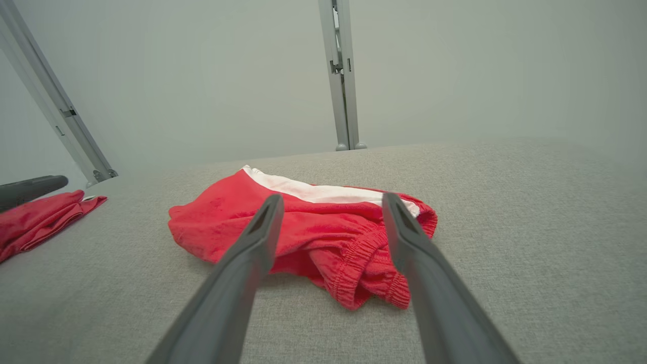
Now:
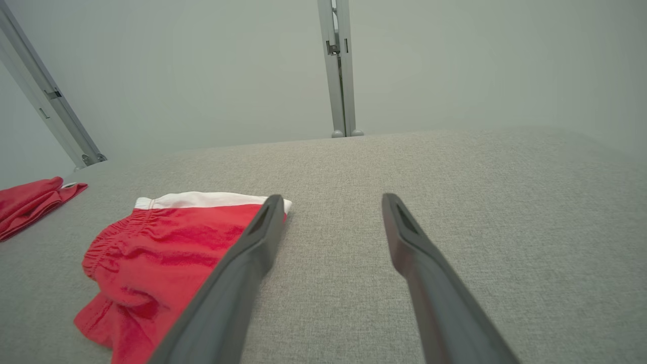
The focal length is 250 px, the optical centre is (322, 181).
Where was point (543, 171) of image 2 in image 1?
[538, 178]
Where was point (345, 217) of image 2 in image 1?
hidden
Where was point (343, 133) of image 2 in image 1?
[347, 147]
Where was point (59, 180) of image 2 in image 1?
[81, 193]
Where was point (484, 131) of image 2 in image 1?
[482, 142]
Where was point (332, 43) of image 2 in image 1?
[336, 62]
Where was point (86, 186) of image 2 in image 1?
[105, 198]
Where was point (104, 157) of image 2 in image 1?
[115, 173]
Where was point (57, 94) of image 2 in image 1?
[72, 112]
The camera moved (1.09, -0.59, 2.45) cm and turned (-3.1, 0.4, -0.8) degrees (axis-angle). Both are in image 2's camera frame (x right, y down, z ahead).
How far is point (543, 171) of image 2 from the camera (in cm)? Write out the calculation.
In image 1: (538, 178)
Lens distortion: small
With the camera's turn undone = (538, 178) rotated by (3.1, -0.4, 0.8) degrees = (535, 168)
Parallax in x = 535 - 543 = -8 px, too small to triangulate
Depth by eye ≈ 30.8 cm
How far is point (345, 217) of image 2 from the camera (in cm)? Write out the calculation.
In image 1: hidden, so can't triangulate
Depth by eye ≈ 27.8 cm
